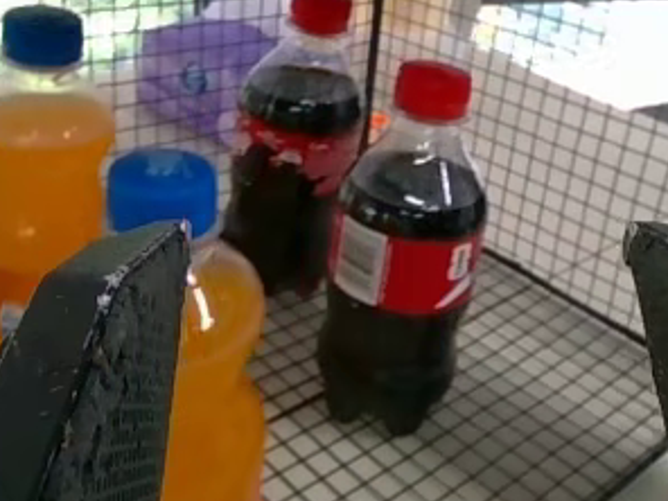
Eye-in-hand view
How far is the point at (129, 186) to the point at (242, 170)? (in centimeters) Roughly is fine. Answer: 20
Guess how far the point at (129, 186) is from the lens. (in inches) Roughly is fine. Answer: 9
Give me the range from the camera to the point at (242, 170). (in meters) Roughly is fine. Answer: 0.43
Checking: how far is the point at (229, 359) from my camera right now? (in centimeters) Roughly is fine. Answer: 25
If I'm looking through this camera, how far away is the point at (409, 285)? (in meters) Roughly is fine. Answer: 0.35
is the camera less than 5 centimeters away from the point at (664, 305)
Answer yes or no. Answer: no
